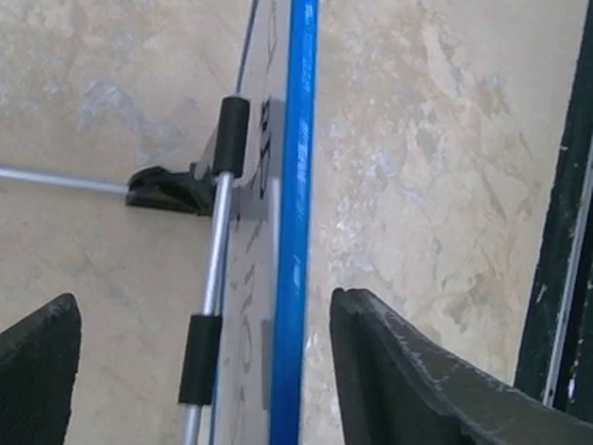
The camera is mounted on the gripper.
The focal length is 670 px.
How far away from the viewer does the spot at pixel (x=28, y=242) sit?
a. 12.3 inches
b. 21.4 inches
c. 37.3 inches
a.
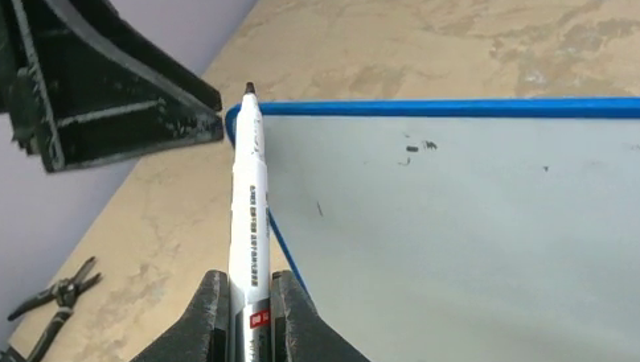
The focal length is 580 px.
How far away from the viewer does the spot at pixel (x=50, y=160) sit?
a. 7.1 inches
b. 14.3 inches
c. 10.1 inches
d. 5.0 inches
c.
